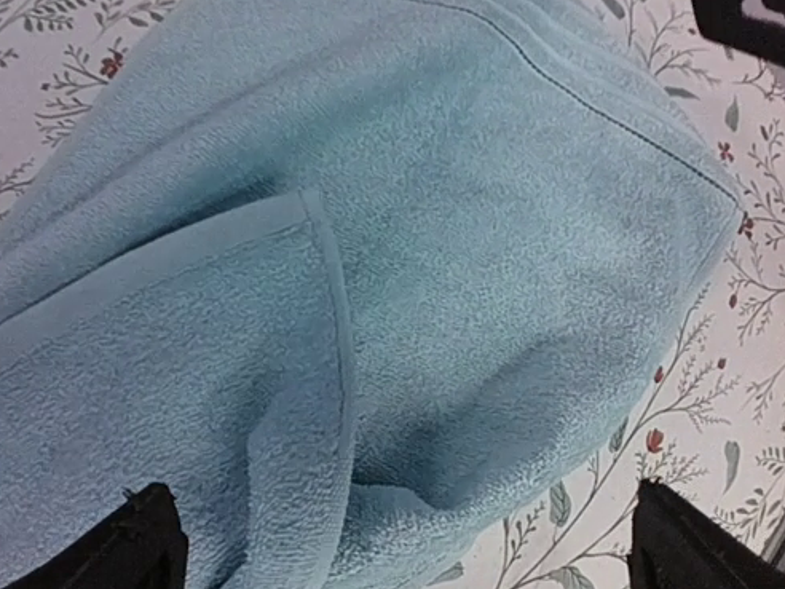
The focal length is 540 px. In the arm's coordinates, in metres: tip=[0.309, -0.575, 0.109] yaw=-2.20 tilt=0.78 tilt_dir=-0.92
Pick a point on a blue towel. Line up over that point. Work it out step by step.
Blue towel: pixel (372, 241)
Going straight down, the gripper lands at: (352, 480)
Gap right in the image ≈ 0.014 m
Gap up in the image ≈ 0.087 m
Image right, in the arm's axes = (cos(yaw), sin(yaw)) = (cos(-2.20), sin(-2.20)) = (-0.589, -0.808)
Image up, in the arm's axes = (-sin(yaw), cos(yaw)) = (0.808, -0.589)
Move = gap right · image right + gap up · image up = 0.014 · (-0.589, -0.808) + 0.087 · (0.808, -0.589) = (0.062, -0.063) m
Goal = tip + move = (0.309, -0.575) + (0.062, -0.063) = (0.371, -0.638) m
Length of the move = √(0.062² + (-0.063)²) = 0.088 m
Lined up before the move (within 0.02 m)? 0.088 ≥ 0.02, so no
